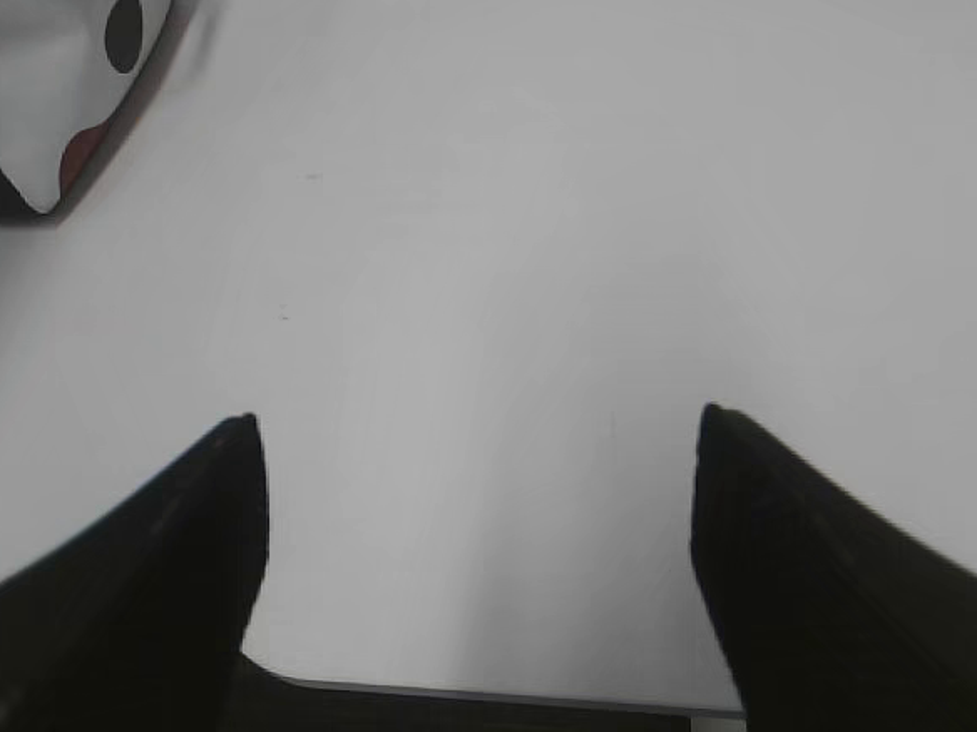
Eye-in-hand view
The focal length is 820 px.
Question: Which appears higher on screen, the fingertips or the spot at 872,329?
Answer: The spot at 872,329.

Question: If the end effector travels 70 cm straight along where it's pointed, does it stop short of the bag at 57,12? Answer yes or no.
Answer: No.

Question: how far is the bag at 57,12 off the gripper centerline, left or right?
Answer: Left 0.212 m.

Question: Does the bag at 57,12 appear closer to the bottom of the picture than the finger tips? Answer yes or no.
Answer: No.

